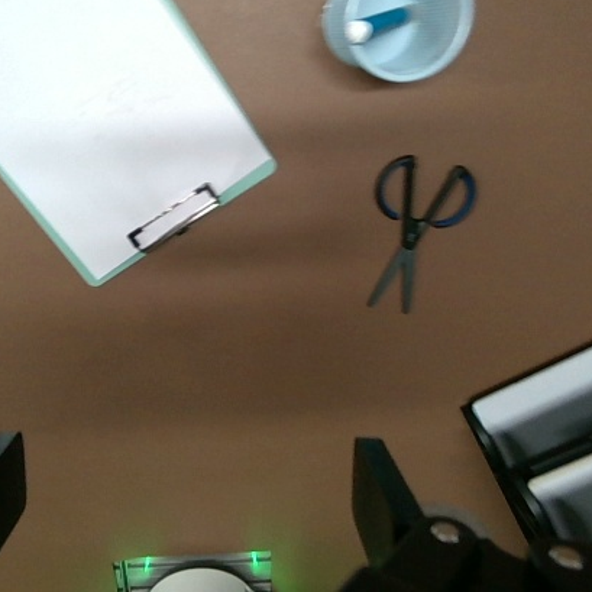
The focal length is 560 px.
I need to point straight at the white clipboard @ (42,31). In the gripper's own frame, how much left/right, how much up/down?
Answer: To center the white clipboard @ (42,31) on the tool axis, the gripper moves 15.0 centimeters left and 20.9 centimeters up.
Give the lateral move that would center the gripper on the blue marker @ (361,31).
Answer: From here, 10.7 centimeters right.
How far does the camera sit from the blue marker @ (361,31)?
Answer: About 40.4 centimeters from the camera.
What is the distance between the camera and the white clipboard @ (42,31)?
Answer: The white clipboard @ (42,31) sits about 48.7 centimeters away.
